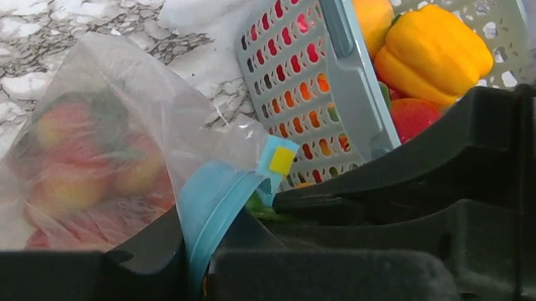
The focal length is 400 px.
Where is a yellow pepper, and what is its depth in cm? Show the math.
Pixel: (433, 58)
Endpoints: (407, 95), (461, 20)
Apparent span = √((461 − 407)² + (95 − 20)²) = 92 px
Physical span ≈ 7.6 cm
Depth = focal length × physical span / apparent span = 400 × 7.6 / 92 = 33.0 cm
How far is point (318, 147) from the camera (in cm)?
29.8
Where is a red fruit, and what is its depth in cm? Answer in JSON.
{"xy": [413, 115], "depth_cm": 31.1}
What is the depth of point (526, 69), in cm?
32.0
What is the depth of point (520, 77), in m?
0.325
